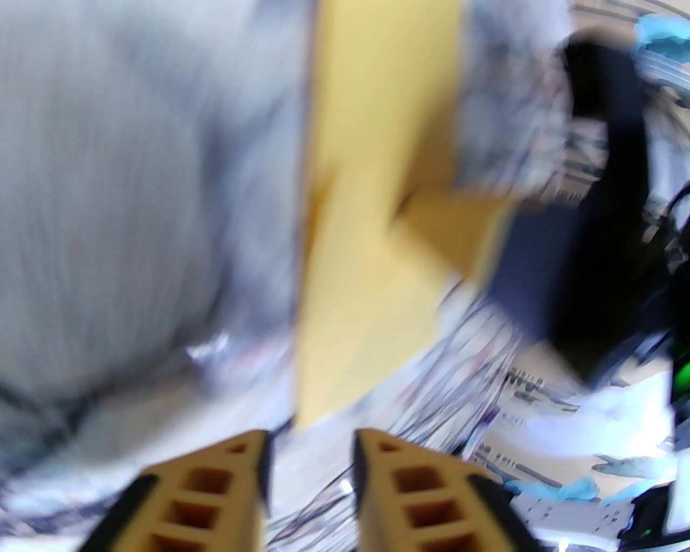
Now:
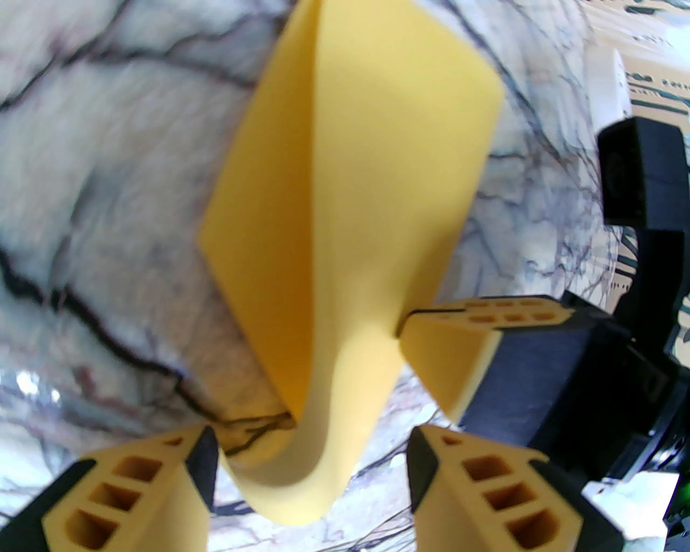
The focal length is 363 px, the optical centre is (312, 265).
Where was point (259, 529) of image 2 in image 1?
hidden
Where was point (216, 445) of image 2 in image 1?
on the gripper
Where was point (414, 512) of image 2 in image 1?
on the gripper
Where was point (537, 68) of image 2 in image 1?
out of view
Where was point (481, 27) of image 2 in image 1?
out of view
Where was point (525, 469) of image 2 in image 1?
on the gripper
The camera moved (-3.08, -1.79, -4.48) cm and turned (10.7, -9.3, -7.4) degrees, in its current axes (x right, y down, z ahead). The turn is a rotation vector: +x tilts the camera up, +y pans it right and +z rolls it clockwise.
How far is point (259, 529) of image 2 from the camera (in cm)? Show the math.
Match in image 1: hidden, so can't triangulate
Depth ≈ 12.6 cm
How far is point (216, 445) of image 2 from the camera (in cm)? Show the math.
Match in image 1: it moves with the camera, so can't triangulate
Depth ≈ 9.3 cm
